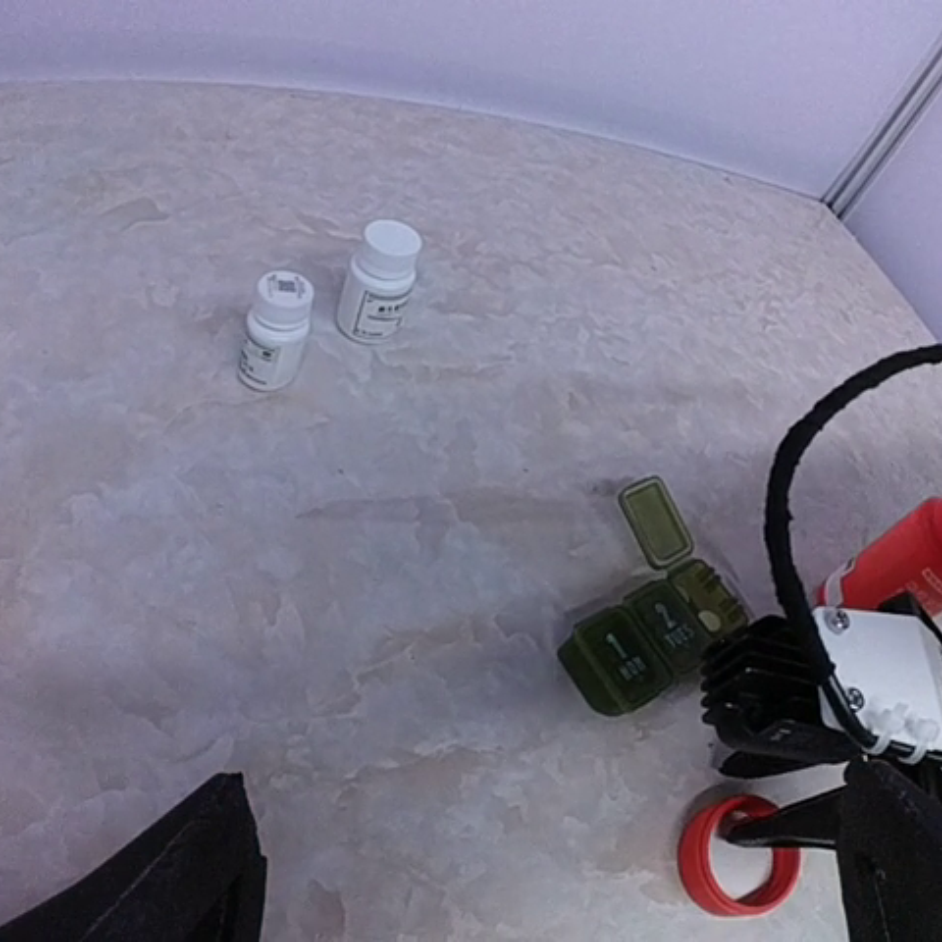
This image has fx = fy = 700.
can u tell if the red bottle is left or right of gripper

right

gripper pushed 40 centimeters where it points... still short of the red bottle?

no

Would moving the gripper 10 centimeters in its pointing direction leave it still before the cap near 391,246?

yes

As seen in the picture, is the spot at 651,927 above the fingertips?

no

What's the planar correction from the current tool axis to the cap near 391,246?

left: 6.9 centimeters and up: 4.6 centimeters

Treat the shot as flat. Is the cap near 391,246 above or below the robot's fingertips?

above

